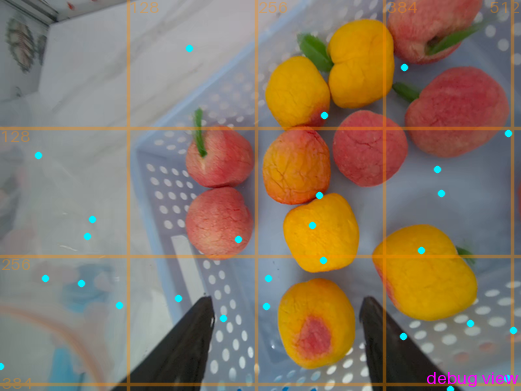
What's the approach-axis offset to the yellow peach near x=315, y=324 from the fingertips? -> For the fingertips to be even with the yellow peach near x=315, y=324, the arm must advance 41 millimeters.
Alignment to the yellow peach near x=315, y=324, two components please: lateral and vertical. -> To line the gripper up with the yellow peach near x=315, y=324, it should move 23 millimeters to the right and 70 millimeters down.
